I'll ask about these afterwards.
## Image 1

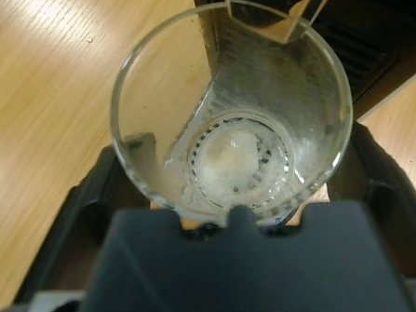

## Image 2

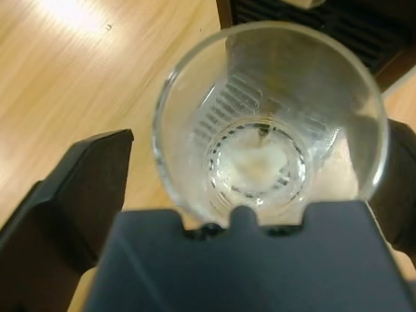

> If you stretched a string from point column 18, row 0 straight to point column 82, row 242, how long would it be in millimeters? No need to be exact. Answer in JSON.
{"value_mm": 250}
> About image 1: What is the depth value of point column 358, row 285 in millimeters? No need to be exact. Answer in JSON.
{"value_mm": 42}
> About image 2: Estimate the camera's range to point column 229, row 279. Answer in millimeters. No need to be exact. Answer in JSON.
{"value_mm": 45}
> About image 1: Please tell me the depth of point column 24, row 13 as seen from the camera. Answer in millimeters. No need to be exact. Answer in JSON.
{"value_mm": 232}
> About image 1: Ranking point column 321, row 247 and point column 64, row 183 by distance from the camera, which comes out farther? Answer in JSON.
{"value": "point column 64, row 183"}
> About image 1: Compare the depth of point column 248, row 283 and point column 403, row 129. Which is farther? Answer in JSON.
{"value": "point column 403, row 129"}
